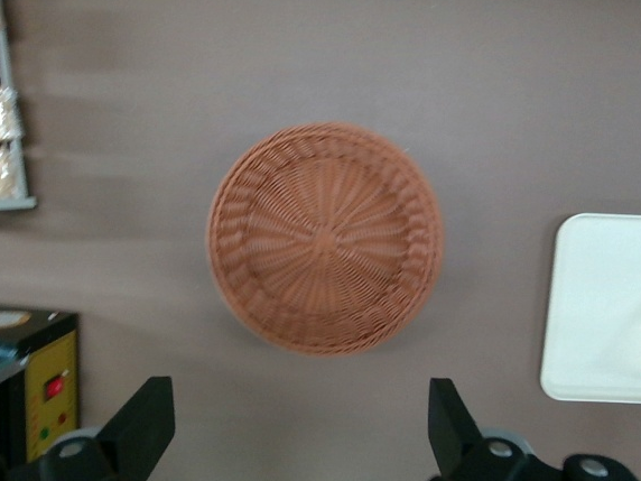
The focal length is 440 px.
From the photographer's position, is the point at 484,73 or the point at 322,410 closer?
the point at 484,73

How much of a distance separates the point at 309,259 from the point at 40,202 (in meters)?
0.384

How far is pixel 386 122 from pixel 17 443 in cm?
59.8

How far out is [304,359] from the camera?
62.3cm

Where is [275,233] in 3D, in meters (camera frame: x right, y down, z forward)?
(-0.060, -0.009, 0.586)

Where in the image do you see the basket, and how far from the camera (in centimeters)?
(325, 240), 58.1 centimeters

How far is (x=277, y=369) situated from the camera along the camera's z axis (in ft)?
2.059

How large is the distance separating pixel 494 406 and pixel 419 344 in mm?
145

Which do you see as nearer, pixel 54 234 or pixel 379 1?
pixel 379 1

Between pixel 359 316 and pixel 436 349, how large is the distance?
4.95 inches

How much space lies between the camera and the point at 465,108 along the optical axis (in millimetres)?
560

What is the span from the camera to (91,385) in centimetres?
65.0

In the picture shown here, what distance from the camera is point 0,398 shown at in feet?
1.659

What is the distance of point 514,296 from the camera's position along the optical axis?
23.22 inches

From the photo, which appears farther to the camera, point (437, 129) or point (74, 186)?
point (74, 186)

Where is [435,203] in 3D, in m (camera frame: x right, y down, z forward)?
(0.139, -0.044, 0.520)

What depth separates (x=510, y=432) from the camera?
61.7cm

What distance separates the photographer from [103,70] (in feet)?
1.921
